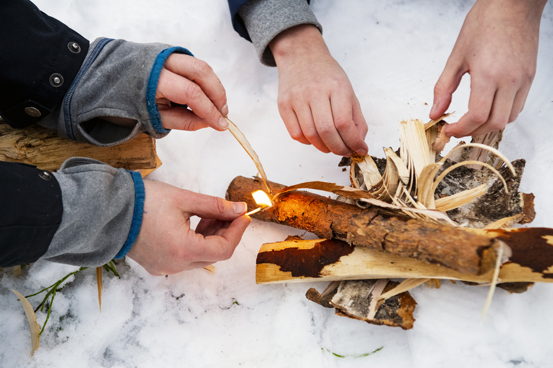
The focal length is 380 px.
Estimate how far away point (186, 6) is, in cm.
75.4
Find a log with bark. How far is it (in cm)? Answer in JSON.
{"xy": [372, 227], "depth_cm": 43.4}
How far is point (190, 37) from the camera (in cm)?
73.0
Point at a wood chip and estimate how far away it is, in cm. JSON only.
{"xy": [31, 322], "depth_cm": 53.3}
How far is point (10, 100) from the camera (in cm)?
48.8
